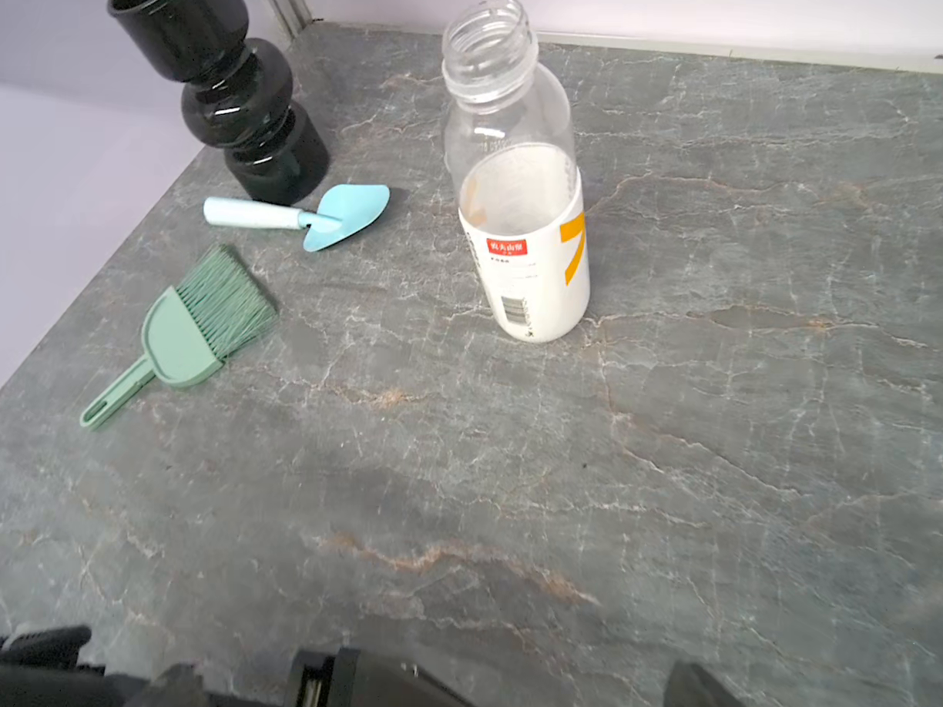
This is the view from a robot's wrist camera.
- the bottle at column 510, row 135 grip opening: 0.060 metres.
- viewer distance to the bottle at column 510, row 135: 0.236 metres.
